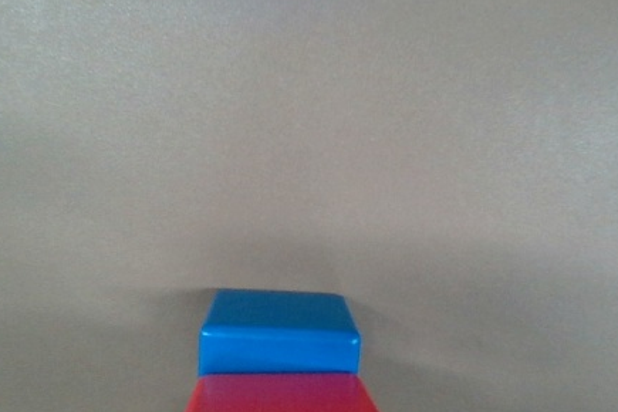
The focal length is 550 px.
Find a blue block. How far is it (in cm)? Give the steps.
Position in the image: (256, 331)
Edges: (202, 332), (357, 332)
Span in the image = 357 - 202 = 155 px
Physical span ≈ 4.8 cm
Distance from the camera = focal length * physical span / span in the image = 550 * 4.8 / 155 = 17.0 cm
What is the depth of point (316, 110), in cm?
20.0
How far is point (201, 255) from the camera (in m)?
0.207
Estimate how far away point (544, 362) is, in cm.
22.9
